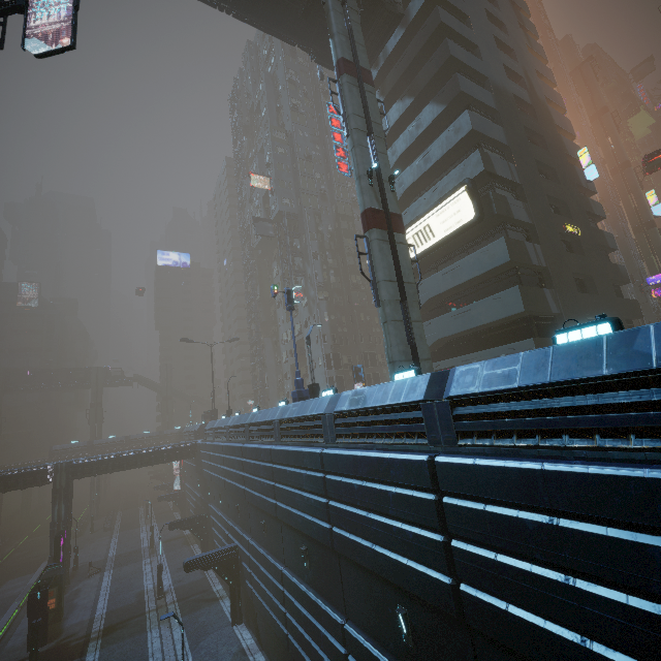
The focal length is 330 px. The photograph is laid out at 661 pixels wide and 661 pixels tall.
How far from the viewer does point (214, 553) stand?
76.2 ft

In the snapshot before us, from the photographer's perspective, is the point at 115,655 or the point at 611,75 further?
the point at 611,75

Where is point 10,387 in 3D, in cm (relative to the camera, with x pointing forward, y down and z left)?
(6831, 1185, 6607)

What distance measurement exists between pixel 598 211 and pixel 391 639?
1328 inches

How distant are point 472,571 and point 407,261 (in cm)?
1188

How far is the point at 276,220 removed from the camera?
49.8 meters

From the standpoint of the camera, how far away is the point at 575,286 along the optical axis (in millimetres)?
21781

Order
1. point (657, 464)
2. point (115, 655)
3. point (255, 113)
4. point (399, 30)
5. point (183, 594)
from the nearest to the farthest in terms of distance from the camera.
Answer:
point (657, 464) → point (115, 655) → point (399, 30) → point (183, 594) → point (255, 113)

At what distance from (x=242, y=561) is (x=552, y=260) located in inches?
1149

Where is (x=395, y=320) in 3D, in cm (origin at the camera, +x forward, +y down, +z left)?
(1420, -42, -277)

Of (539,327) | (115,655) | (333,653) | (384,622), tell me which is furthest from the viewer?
(115,655)

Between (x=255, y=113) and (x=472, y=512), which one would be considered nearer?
(x=472, y=512)

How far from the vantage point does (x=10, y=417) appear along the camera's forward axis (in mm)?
75875

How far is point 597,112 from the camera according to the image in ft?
154

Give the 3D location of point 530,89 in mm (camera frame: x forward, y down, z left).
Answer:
(27828, -20306, -16827)

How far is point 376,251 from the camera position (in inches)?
583

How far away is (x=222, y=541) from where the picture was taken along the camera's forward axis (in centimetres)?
2827

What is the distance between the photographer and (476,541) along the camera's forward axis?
7375mm

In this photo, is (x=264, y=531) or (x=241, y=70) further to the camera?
(x=241, y=70)

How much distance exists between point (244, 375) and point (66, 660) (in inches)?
2125

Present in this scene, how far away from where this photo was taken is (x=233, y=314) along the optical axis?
262ft

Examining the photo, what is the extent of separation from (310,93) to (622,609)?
69.8m

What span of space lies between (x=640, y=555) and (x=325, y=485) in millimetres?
9993
